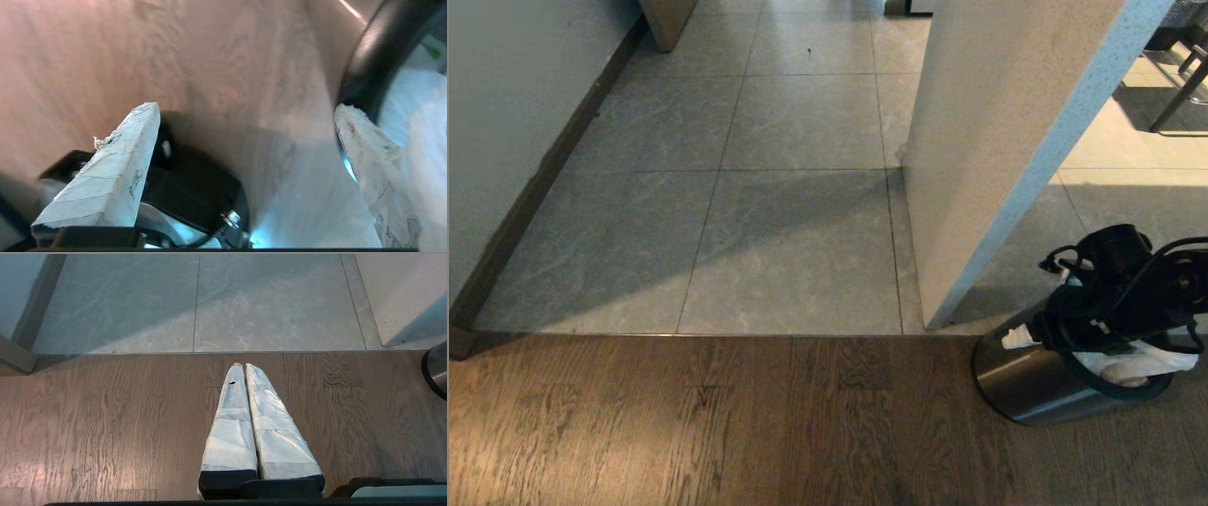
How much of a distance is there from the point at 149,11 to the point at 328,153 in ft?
1.640

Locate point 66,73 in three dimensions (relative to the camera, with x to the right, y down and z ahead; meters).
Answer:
(-0.413, -0.137, 0.633)

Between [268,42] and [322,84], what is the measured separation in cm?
13.5

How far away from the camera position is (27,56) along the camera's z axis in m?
0.632

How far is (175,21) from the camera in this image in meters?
0.469

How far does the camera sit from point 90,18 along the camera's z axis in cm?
51.6

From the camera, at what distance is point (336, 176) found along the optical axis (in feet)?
1.978

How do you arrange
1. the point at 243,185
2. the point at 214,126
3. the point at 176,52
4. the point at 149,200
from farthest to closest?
the point at 243,185, the point at 214,126, the point at 176,52, the point at 149,200

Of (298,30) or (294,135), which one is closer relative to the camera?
(298,30)

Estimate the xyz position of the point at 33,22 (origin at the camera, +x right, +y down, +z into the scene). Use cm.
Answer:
(-44.0, -24.0, 56.1)

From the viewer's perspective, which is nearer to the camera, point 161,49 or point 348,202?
point 161,49

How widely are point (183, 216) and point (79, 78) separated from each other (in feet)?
1.523

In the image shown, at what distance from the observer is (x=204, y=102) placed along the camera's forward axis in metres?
0.570

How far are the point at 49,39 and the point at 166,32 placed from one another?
1.035 ft

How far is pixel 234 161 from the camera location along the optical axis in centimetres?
66.9

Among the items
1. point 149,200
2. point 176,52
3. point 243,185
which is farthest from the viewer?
point 243,185

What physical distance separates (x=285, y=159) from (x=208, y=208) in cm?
24.5

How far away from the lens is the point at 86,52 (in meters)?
0.574

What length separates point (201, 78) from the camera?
0.532 metres

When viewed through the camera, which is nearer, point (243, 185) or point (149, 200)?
point (149, 200)

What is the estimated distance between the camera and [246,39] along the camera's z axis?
1.487ft

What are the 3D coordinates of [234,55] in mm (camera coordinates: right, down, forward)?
(21, -140, 480)

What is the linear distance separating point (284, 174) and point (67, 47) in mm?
635
